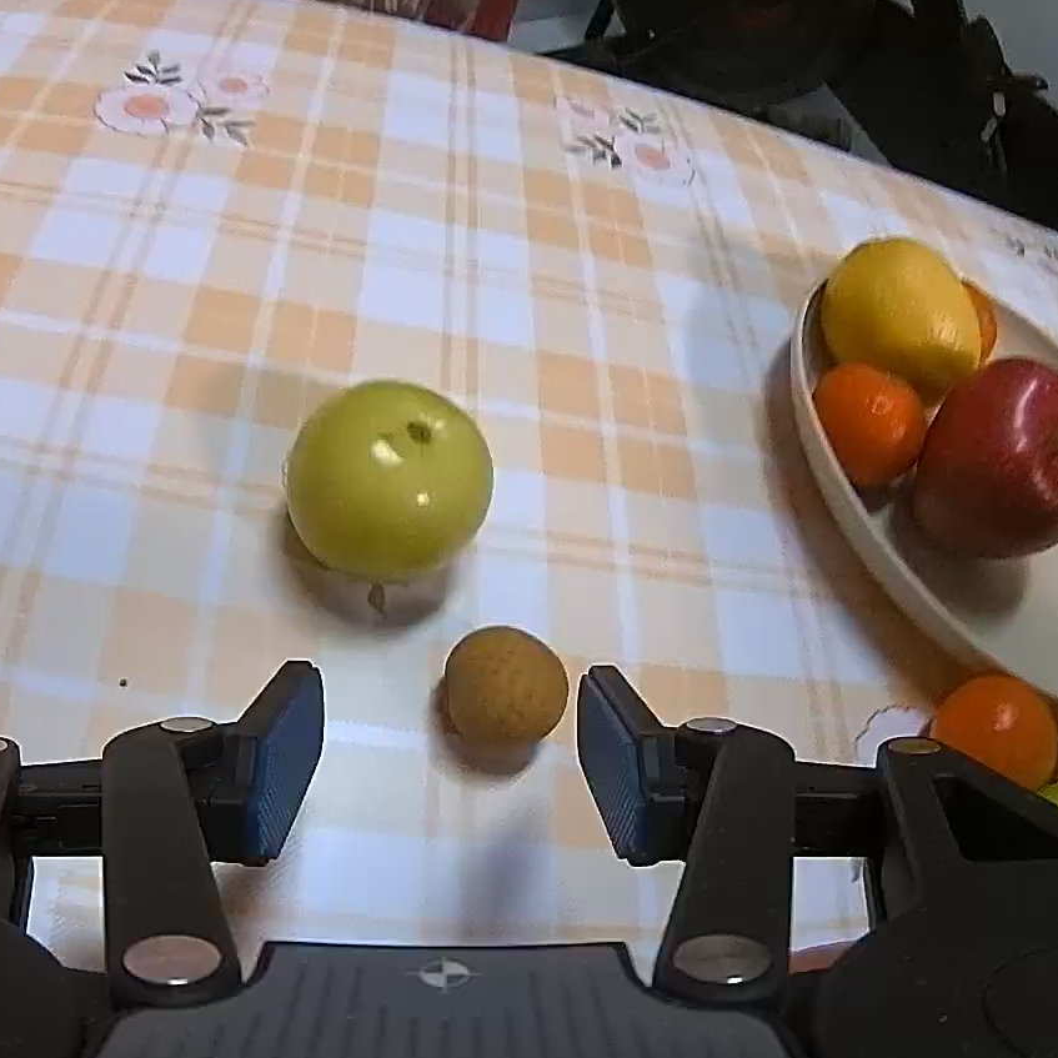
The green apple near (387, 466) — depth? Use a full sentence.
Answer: The distance from the camera to the green apple near (387, 466) comes out to 19.9 cm.
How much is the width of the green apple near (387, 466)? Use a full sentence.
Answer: The span of the green apple near (387, 466) from edge to edge is 4.6 cm.
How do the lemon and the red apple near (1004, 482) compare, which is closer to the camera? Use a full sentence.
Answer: In this photo, of the lemon and the red apple near (1004, 482), the one closer to the camera is the red apple.
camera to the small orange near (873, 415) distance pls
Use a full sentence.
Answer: The range from the camera to the small orange near (873, 415) is 26.5 cm.
